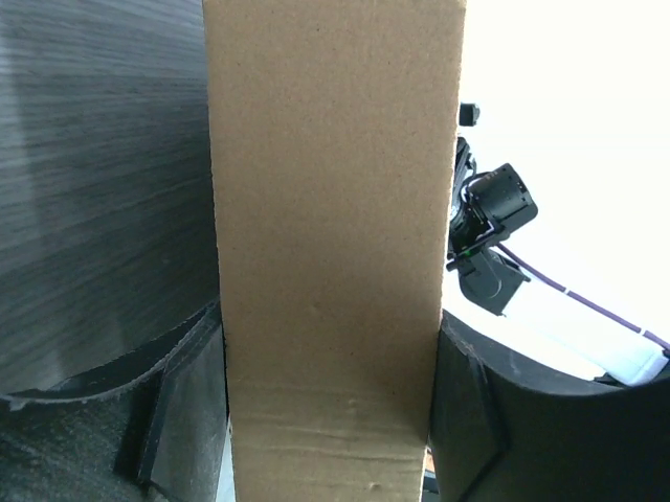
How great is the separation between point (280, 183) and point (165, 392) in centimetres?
5.2

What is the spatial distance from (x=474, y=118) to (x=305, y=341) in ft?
1.36

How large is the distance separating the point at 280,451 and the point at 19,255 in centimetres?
9.4

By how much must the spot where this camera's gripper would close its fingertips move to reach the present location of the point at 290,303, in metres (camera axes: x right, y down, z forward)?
(-0.008, -0.005, -0.042)

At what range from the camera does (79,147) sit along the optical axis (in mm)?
130

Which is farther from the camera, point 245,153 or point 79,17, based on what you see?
point 79,17

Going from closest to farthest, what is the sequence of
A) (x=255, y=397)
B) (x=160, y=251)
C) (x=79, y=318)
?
1. (x=255, y=397)
2. (x=79, y=318)
3. (x=160, y=251)

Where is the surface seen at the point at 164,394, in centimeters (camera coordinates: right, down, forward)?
(-3.0, 2.5, 7.2)

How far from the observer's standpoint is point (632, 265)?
2.404 feet

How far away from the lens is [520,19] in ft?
2.15

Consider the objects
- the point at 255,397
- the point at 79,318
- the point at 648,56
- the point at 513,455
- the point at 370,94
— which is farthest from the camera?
the point at 648,56

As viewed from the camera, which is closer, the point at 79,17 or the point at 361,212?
the point at 361,212

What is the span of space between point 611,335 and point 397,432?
0.46m

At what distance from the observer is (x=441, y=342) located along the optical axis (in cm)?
10.6

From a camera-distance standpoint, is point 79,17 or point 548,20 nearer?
point 79,17

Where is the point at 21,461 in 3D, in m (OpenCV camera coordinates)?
(-0.034, 0.023, 0.044)

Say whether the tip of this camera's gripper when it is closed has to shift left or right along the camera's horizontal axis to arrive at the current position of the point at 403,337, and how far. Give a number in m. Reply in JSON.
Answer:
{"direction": "right", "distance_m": 0.021}

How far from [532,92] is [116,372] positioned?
770mm

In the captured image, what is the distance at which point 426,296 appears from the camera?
0.10 m

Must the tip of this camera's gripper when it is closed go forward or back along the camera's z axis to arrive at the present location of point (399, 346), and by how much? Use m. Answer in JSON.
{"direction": "back", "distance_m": 0.040}

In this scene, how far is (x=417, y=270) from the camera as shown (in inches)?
4.07

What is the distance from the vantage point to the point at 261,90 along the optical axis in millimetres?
92

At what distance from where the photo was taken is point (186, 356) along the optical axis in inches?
3.47

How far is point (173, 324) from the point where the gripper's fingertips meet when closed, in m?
0.08

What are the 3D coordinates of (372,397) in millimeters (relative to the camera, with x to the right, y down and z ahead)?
(10, 40, 115)

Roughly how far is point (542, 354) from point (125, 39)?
77.8 centimetres

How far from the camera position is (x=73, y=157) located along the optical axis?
12.9 cm
